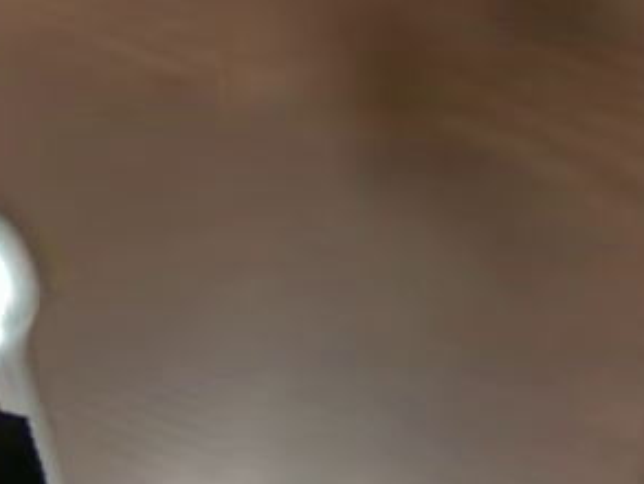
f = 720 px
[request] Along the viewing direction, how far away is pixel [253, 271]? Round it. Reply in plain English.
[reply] The distance from the camera to pixel [253, 271] comes out to 34 cm.
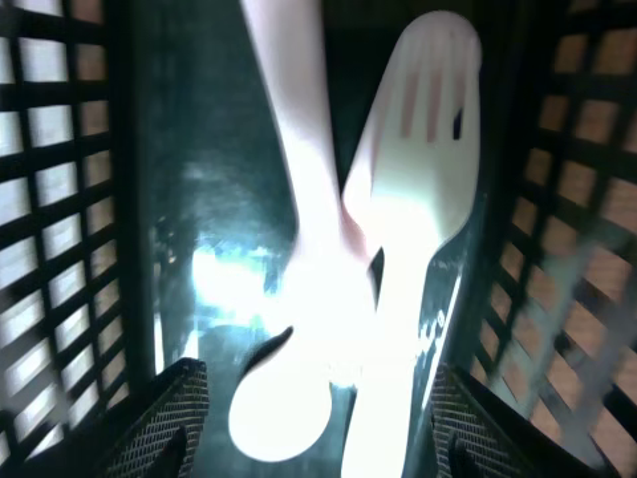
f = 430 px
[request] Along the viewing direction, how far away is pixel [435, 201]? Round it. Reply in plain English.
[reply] The distance from the camera to pixel [435, 201] comes out to 11 cm.
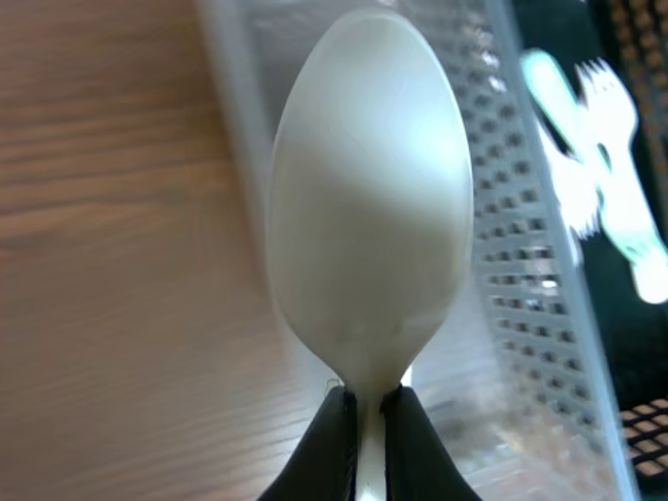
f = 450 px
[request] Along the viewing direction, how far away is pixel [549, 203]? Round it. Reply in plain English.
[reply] The distance from the camera to pixel [549, 203] comes out to 19 cm.
